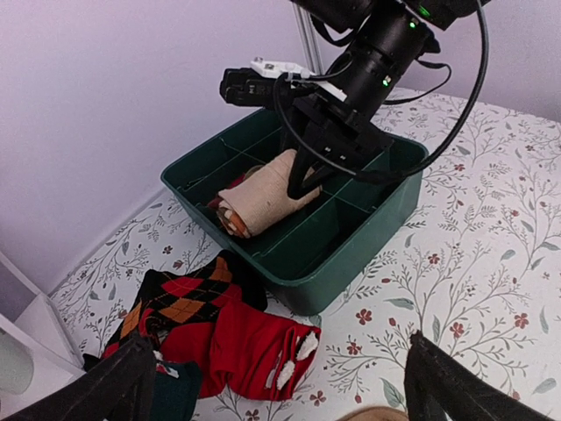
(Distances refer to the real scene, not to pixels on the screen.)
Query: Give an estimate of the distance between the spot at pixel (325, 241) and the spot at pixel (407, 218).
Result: 108 mm.
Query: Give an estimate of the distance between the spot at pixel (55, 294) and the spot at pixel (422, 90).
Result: 910 mm.
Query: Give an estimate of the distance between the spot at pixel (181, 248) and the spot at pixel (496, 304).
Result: 410 mm.
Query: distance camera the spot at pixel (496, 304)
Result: 237 mm.
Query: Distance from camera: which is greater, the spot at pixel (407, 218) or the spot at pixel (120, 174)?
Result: The spot at pixel (120, 174).
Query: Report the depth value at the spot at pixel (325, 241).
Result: 340 mm.
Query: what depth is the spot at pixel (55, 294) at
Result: 411 mm.
